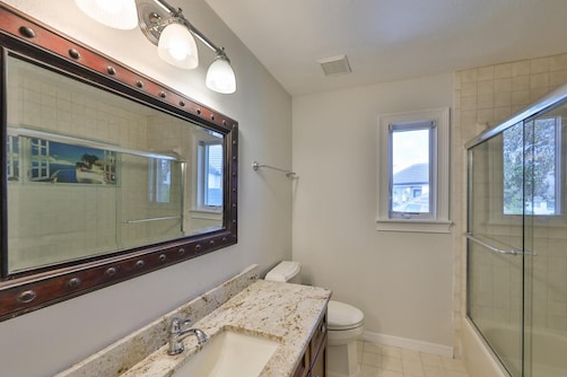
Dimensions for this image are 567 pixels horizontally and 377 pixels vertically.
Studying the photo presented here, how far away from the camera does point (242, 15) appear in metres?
1.39

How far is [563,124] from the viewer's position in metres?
1.38

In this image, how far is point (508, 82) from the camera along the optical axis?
1702mm

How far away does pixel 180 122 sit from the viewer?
1128 mm

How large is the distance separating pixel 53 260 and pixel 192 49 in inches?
33.1

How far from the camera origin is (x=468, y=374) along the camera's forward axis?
160 centimetres

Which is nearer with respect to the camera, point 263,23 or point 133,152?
point 133,152

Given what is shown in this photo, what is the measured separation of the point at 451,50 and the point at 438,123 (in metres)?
0.54

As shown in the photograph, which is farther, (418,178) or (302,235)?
(302,235)

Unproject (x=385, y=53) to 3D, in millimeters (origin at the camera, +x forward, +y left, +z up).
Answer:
(1655, -733, 942)

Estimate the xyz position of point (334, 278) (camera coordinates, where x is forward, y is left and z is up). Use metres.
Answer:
(2.18, -0.50, -0.85)

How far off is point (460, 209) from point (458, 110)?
2.65 ft

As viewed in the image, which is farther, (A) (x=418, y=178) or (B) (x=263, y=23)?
(A) (x=418, y=178)

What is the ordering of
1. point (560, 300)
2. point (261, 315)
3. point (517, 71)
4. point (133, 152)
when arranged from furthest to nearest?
point (517, 71) > point (560, 300) > point (261, 315) > point (133, 152)

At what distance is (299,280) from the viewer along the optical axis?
6.93 ft

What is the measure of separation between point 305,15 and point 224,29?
1.56 ft

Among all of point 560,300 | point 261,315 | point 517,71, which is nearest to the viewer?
point 261,315

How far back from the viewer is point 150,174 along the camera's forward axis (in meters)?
1.01

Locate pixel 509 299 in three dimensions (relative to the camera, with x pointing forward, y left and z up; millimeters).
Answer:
(1512, -1606, -787)

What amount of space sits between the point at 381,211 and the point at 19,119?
210 cm

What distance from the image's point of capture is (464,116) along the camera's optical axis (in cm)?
183

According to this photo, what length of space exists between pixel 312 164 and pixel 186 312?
1619mm

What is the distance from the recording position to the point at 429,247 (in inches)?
74.0
